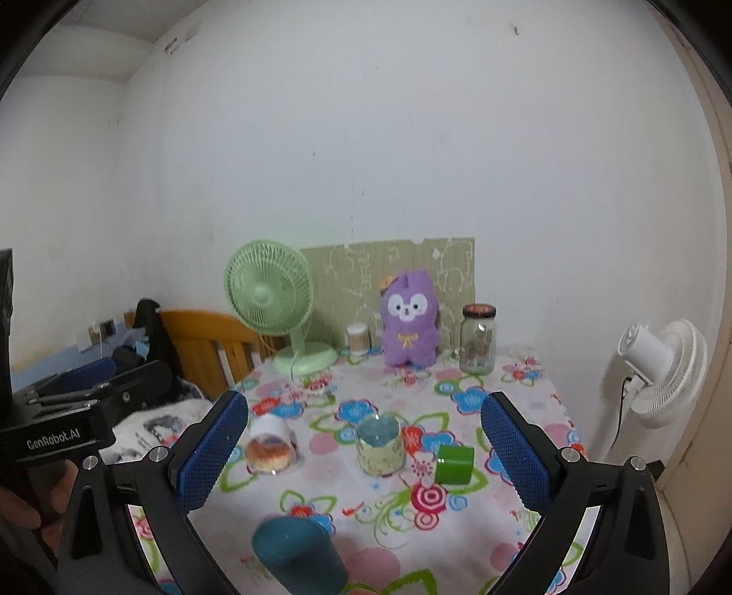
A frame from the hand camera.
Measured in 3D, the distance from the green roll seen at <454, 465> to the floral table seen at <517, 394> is 10.3 inches.
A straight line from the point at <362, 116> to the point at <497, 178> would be 15.0 inches long.
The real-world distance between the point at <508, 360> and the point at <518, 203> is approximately 15.1 inches.
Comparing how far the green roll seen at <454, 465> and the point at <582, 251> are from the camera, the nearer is the green roll seen at <454, 465>.
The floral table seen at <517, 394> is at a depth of 18.7 inches.
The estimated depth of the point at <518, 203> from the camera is 22.6 inches.
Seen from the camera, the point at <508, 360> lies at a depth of 23.9 inches.
